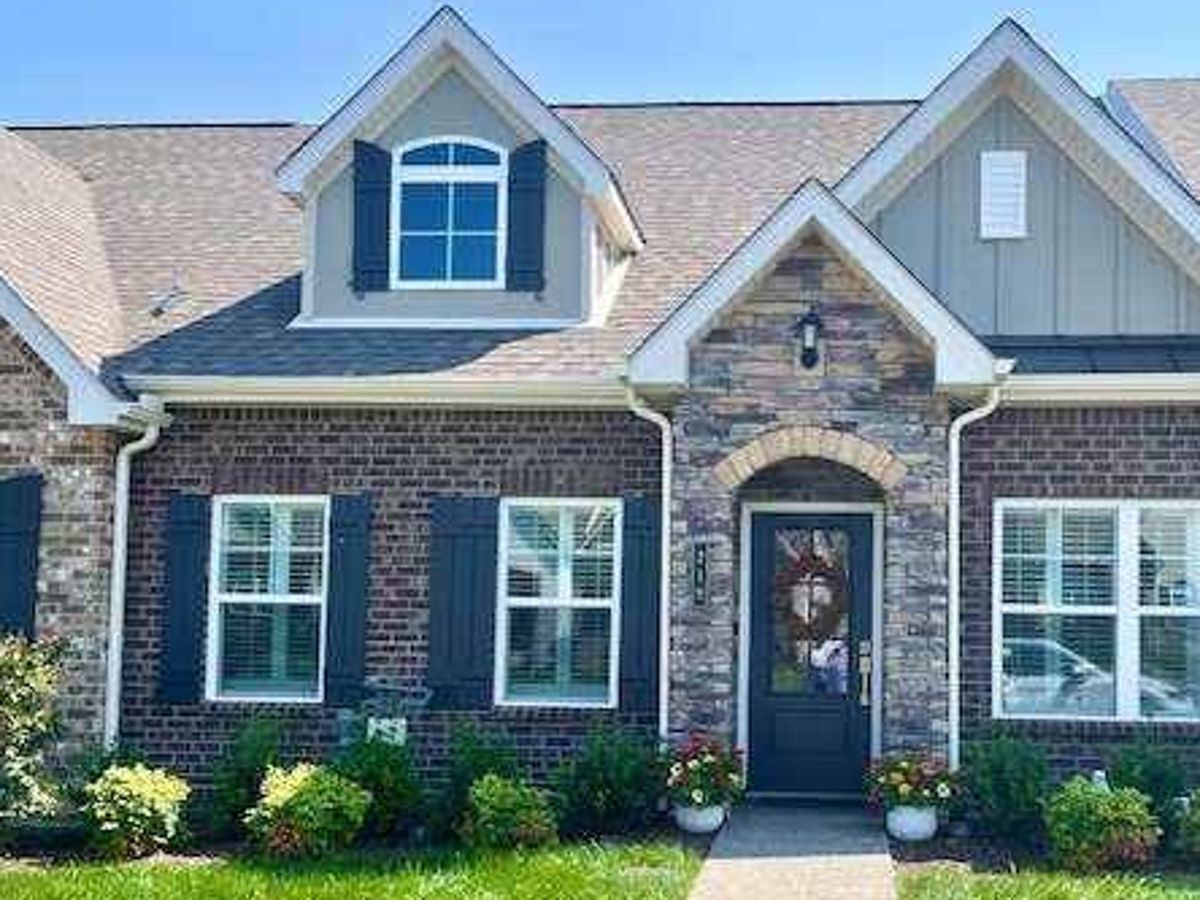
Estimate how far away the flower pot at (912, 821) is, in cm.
845.3
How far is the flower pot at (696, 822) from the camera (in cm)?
853.1
